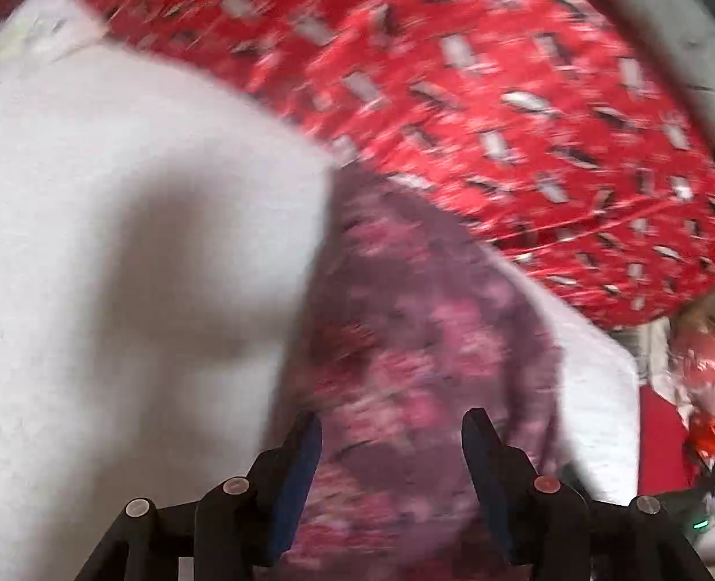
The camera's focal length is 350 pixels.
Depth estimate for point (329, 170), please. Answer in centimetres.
26.4 centimetres
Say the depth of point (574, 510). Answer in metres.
0.053 metres
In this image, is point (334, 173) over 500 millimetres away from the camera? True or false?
false
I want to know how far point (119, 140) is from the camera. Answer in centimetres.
18.1 centimetres
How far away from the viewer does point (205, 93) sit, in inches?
9.3 inches
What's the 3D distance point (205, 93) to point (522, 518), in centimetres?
32.0 centimetres
